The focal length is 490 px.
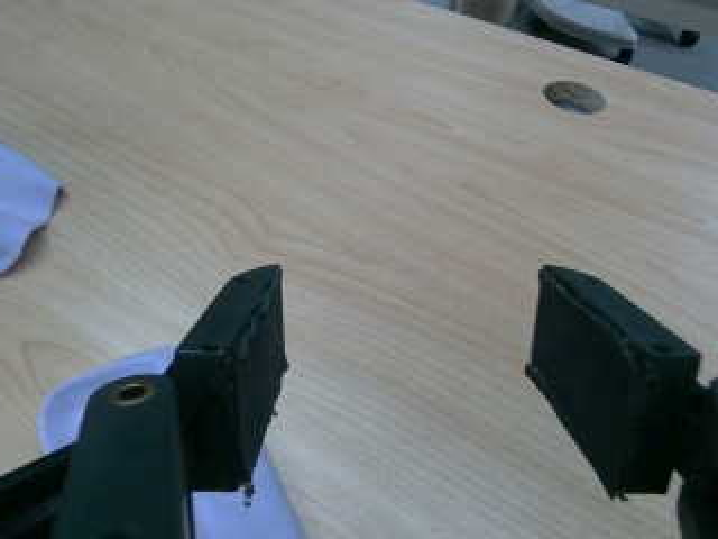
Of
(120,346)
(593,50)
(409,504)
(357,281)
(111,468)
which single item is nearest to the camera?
(111,468)

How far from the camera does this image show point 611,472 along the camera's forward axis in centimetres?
7.5

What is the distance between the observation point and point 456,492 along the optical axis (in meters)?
0.188

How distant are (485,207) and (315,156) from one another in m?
0.116

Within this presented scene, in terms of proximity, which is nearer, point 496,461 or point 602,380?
point 602,380

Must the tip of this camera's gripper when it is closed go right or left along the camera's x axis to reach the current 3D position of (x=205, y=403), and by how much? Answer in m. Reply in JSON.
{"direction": "left", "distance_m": 0.033}

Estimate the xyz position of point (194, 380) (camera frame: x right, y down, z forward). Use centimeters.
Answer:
(-2.4, 1.6, 7.1)

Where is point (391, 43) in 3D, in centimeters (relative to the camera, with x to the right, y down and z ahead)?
(2.9, -20.2, 43.4)

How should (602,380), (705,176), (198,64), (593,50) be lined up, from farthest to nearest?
1. (593,50)
2. (198,64)
3. (705,176)
4. (602,380)

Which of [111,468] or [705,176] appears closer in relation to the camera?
[111,468]

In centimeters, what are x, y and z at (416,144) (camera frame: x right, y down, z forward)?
(4.0, -8.6, 33.6)

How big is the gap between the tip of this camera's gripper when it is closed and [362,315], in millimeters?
130

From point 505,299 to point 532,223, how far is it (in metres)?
0.064

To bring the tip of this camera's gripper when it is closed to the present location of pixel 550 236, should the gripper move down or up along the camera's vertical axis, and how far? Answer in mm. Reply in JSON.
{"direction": "up", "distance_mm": 25}

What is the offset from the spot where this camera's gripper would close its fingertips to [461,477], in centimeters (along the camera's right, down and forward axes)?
(3.0, 7.6, 8.0)

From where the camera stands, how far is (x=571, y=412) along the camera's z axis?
0.088 m

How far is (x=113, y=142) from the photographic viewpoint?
324mm

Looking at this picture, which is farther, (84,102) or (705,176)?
(84,102)

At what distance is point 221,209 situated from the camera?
11.27 inches

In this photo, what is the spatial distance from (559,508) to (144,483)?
180mm

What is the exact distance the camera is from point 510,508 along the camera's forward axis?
0.185m

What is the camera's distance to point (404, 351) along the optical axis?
0.229 meters

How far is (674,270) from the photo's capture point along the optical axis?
0.269 m

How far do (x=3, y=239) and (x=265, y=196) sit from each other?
5.42 inches

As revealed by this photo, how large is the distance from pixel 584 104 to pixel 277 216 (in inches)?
10.40

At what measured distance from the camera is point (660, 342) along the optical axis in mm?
70

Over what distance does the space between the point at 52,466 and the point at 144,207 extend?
0.799 ft
